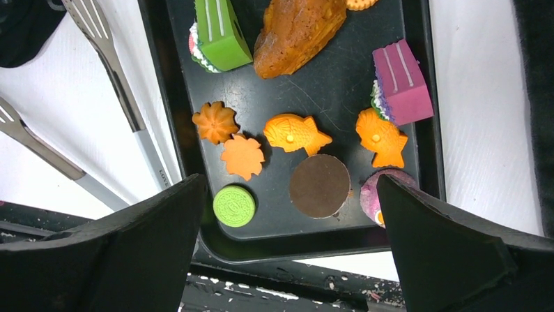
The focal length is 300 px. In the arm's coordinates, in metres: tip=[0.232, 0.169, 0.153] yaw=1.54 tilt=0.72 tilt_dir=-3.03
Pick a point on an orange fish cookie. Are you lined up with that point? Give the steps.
Orange fish cookie: at (296, 133)
Where the gripper would land if lowered vertically: (310, 138)
Error right in the picture ≈ -0.013 m
Error up in the picture ≈ 0.005 m
Picture right, in the arm's axes = (cos(yaw), sin(yaw)) = (cos(1.54), sin(1.54)) = (0.031, 1.000)
Picture up, in the arm's axes = (-sin(yaw), cos(yaw)) = (-1.000, 0.031)
Move = error right × picture right + error up × picture up = -0.013 × (0.031, 1.000) + 0.005 × (-1.000, 0.031) = (-0.005, -0.013) m
Goal = tip + move = (0.232, 0.169) + (-0.005, -0.013) = (0.227, 0.156) m
Distance to move = √((-0.005)² + (-0.013)²) = 0.014 m
Lined up (within 0.02 m)? 0.014 < 0.02, so yes
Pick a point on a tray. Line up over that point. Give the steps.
Tray: at (335, 88)
Where the gripper would land if lowered vertically: (310, 138)
Error right in the picture ≈ 0.022 m
Error up in the picture ≈ 0.045 m
Picture right, in the arm's axes = (cos(yaw), sin(yaw)) = (cos(1.54), sin(1.54)) = (0.031, 1.000)
Picture up, in the arm's axes = (-sin(yaw), cos(yaw)) = (-1.000, 0.031)
Move = error right × picture right + error up × picture up = 0.022 × (0.031, 1.000) + 0.045 × (-1.000, 0.031) = (-0.044, 0.023) m
Goal = tip + move = (0.232, 0.169) + (-0.044, 0.023) = (0.188, 0.192) m
Distance to move = √((-0.044)² + 0.023²) = 0.050 m
Lined up before the move (within 0.02 m)? 0.050 ≥ 0.02, so no
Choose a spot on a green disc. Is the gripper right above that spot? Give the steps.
Green disc: at (233, 206)
Where the gripper would land if lowered vertically: (310, 138)
Error right in the picture ≈ -0.079 m
Error up in the picture ≈ -0.072 m
Picture right, in the arm's axes = (cos(yaw), sin(yaw)) = (cos(1.54), sin(1.54)) = (0.031, 1.000)
Picture up, in the arm's axes = (-sin(yaw), cos(yaw)) = (-1.000, 0.031)
Move = error right × picture right + error up × picture up = -0.079 × (0.031, 1.000) + (-0.072) × (-1.000, 0.031) = (0.070, -0.081) m
Goal = tip + move = (0.232, 0.169) + (0.070, -0.081) = (0.302, 0.088) m
Distance to move = √(0.070² + (-0.081)²) = 0.107 m
Lined up (within 0.02 m)? 0.107 ≥ 0.02, so no
